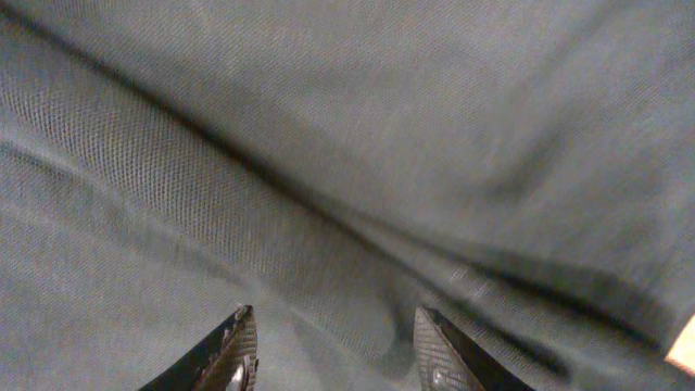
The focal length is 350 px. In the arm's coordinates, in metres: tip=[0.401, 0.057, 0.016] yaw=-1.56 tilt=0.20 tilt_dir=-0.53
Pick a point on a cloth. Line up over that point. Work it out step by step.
Cloth: pixel (339, 163)
Where the gripper would land: (337, 285)
Gap right in the picture: about 0.000 m
Gap up in the picture: about 0.040 m
Picture right, in the arm's axes = (cos(yaw), sin(yaw)) = (cos(-1.56), sin(-1.56)) = (0.011, -1.000)
Picture up, in the arm's axes = (-sin(yaw), cos(yaw)) = (1.000, 0.011)
Move = gap right * picture right + gap up * picture up = 0.000 * (0.011, -1.000) + 0.040 * (1.000, 0.011) = (0.040, 0.000) m
New position = tip + move = (0.401, 0.057) + (0.040, 0.000) = (0.441, 0.057) m
Length of the move = sqrt(0.040^2 + 0.000^2) = 0.040 m
Lined up before the move (within 0.02 m)? 0.040 >= 0.02, so no
